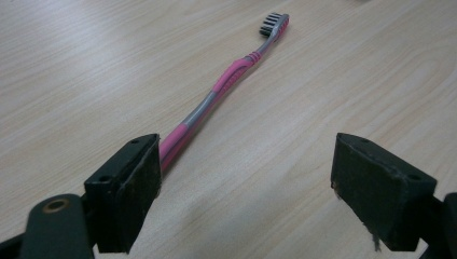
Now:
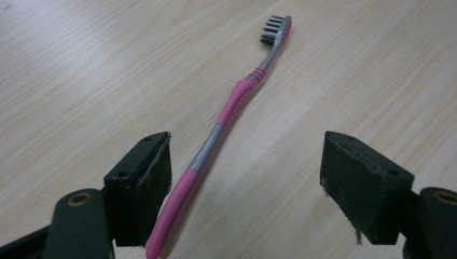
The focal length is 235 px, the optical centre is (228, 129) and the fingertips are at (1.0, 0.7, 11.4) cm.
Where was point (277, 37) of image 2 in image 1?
[274, 29]
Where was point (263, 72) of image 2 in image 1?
[258, 56]
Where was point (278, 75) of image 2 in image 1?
[271, 61]
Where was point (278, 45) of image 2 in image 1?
[274, 35]
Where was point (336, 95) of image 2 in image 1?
[322, 81]
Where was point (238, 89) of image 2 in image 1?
[234, 65]
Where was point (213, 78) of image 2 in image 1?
[214, 58]
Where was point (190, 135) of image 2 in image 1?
[186, 102]
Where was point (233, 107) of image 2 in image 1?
[227, 79]
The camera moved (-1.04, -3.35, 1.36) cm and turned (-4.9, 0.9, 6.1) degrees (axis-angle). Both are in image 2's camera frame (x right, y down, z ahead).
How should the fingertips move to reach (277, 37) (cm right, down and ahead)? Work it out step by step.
Same point in image 1: (274, 29)
Lens distortion: small
Without the rotation = (274, 29) rotated by (4.9, -0.9, -6.1) degrees = (260, 0)
Disparity in y = 0 - 37 = -37 px
Pixels from centre = 0 - 129 = -129 px
Depth = (focal length × move down - pixels from centre × move ahead) / disparity = (235 × (-3.35) - (-129) × 1.36) / (-37) = (-787.25 - (-175.44)) / (-37) = -611.81 / (-37) = 16.5 cm
Right of the camera = (x - centre x) × depth / focal length = (277 - 228) × 16.5 / 235 = 3.4 cm
Down from the camera = (y - centre y) × depth / focal length = (37 - 129) × 16.5 / 235 = -6.5 cm
From the fingertips = (right, down, depth) - fingertips = (3.4, -6.5, 16.5) - (1.0, 0.7, 11.4) = (2.4, -7.2, 5.1) cm
Between the fingers? no
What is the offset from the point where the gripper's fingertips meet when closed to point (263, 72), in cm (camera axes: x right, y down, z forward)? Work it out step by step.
Same point in image 1: (258, 56)
Lens distortion: small
Without the rotation = (258, 56) rotated by (4.9, -0.9, -6.1) degrees = (246, 31)
Disparity in y = 31 - 72 = -41 px
Pixels from centre = 31 - 129 = -98 px
Depth = (focal length × move down - pixels from centre × move ahead) / disparity = (235 × (-3.35) - (-98) × 1.36) / (-41) = (-787.25 - (-133.28)) / (-41) = -653.97 / (-41) = 16.0 cm
Right of the camera = (x - centre x) × depth / focal length = (263 - 228) × 16.0 / 235 = 2.4 cm
Down from the camera = (y - centre y) × depth / focal length = (72 - 129) × 16.0 / 235 = -3.9 cm
From the fingertips = (right, down, depth) - fingertips = (2.4, -3.9, 16.0) - (1.0, 0.7, 11.4) = (1.4, -4.6, 4.6) cm
Between the fingers? no
